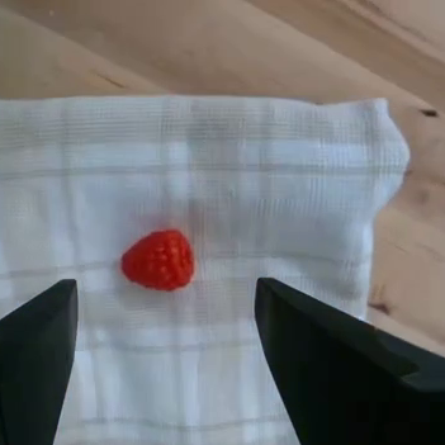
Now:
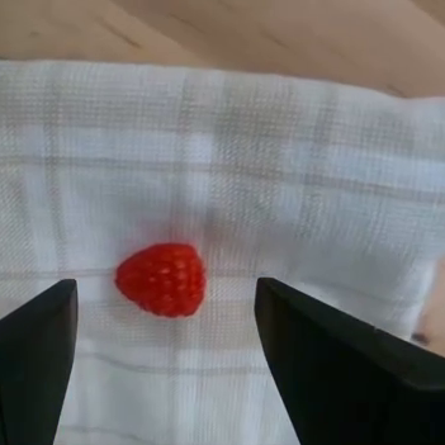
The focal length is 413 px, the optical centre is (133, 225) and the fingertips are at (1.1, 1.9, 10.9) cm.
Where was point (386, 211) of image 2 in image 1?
[321, 187]
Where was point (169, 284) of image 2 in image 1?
[165, 266]
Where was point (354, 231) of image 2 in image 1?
[301, 206]
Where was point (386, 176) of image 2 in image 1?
[317, 160]
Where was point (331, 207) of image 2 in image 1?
[281, 189]
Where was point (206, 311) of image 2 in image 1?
[198, 288]
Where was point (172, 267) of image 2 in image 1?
[166, 252]
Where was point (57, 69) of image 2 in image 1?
[69, 101]
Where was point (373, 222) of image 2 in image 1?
[314, 197]
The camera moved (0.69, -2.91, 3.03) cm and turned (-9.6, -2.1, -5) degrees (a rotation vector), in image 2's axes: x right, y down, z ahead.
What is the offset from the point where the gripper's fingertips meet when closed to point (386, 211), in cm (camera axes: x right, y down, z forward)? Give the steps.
In image 1: (321, 187)
Lens distortion: small
Corrected for the turn = (321, 187) rotated by (9.6, 2.1, 5) degrees = (351, 132)
Disparity in y = 132 − 211 = -79 px
Pixels from centre = 132 − 225 = -93 px
Depth = (focal length × move down − pixels from centre × move ahead) ÷ disparity = (413 × (-2.91) − (-93) × 3.03) ÷ (-79) = (-1201.83 − (-281.79)) ÷ (-79) = -920.04 ÷ (-79) = 11.6 cm
Right of the camera = (x − centre x) × depth ÷ focal length = (386 − 133) × 11.6 ÷ 413 = 7.1 cm
Down from the camera = (y − centre y) × depth ÷ focal length = (211 − 225) × 11.6 ÷ 413 = -0.4 cm
From the fingertips = (right, down, depth) − fingertips = (7.1, -0.4, 11.6) − (1.1, 1.9, 10.9) = (6.0, -2.3, 0.7) cm
Is that point where the fingertips would close? no
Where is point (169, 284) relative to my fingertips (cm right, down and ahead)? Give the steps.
In image 1: (165, 266)
Lens distortion: small
Corrected for the turn = (165, 266) rotated by (9.6, 2.1, 5) degrees = (179, 200)
Disparity in y = 200 − 284 = -84 px
Pixels from centre = 200 − 225 = -25 px
Depth = (focal length × move down − pixels from centre × move ahead) ÷ disparity = (413 × (-2.91) − (-25) × 3.03) ÷ (-84) = (-1201.83 − (-75.75)) ÷ (-84) = -1126.08 ÷ (-84) = 13.4 cm
Right of the camera = (x − centre x) × depth ÷ focal length = (169 − 133) × 13.4 ÷ 413 = 1.2 cm
Down from the camera = (y − centre y) × depth ÷ focal length = (284 − 225) × 13.4 ÷ 413 = 1.9 cm
From the fingertips = (right, down, depth) − fingertips = (1.2, 1.9, 13.4) − (1.1, 1.9, 10.9) = (0.1, 0.0, 2.5) cm
Is that point where the fingertips would close? no
